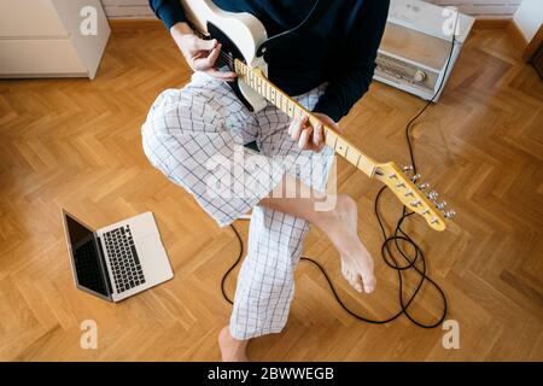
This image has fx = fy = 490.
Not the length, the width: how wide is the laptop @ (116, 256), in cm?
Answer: 35.3
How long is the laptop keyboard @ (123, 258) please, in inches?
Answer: 10.2
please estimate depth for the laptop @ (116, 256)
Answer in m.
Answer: 2.142
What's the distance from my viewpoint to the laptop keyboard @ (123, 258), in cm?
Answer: 214.2
